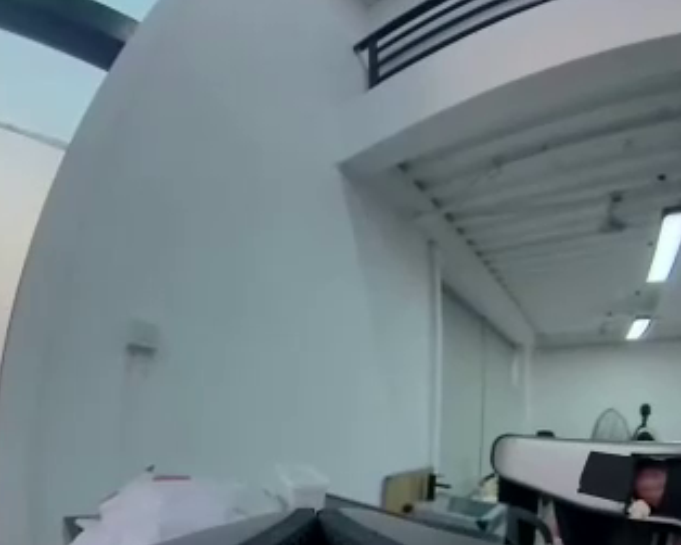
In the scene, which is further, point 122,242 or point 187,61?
point 187,61

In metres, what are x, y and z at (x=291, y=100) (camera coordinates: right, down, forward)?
(-0.242, -0.922, 1.717)

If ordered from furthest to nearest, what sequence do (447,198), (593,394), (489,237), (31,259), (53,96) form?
(593,394)
(489,237)
(447,198)
(53,96)
(31,259)

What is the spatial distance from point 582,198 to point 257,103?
7.634 ft

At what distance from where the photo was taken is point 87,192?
2.818ft

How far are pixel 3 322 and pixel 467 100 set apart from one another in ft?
6.648

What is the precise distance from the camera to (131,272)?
90.9 cm

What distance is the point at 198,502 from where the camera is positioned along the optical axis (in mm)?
327

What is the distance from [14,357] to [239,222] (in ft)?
2.952

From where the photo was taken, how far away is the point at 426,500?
1776 millimetres

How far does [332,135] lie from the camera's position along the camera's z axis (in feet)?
6.354

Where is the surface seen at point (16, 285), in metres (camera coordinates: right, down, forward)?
(-1.101, -0.018, 0.839)

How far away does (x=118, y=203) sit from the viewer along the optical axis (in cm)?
92.6

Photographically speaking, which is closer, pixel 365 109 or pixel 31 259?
pixel 31 259

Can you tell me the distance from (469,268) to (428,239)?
0.849m

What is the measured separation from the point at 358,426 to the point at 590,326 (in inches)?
200.04

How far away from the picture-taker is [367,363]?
170.7cm

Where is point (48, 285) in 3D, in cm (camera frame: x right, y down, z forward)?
(-79.1, -0.5, 71.4)

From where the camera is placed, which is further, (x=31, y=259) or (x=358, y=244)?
(x=358, y=244)

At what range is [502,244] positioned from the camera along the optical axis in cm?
303.5

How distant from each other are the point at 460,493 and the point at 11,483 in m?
3.593

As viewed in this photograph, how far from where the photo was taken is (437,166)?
2.227 metres

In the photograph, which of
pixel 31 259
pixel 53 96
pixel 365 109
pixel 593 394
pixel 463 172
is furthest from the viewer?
pixel 593 394
